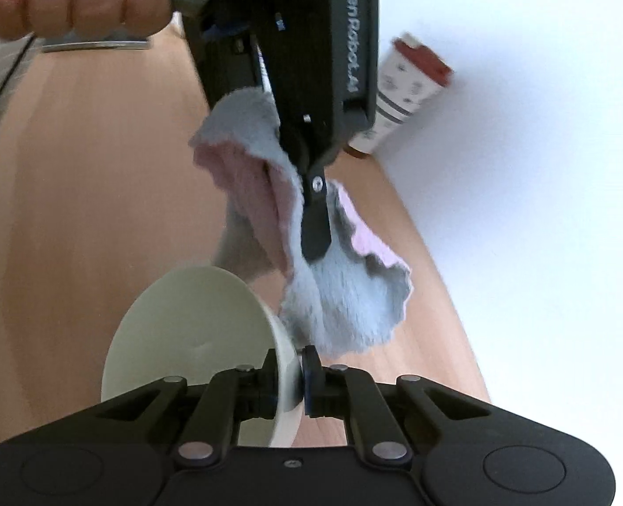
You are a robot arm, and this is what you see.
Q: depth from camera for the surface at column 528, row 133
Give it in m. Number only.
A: 0.299
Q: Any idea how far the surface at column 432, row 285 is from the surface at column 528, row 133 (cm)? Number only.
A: 24.3
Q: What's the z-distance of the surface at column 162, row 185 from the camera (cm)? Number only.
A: 30.1
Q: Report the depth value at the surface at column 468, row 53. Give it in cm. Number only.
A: 33.7
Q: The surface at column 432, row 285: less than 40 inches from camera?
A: yes
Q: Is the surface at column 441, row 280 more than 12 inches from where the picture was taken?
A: yes
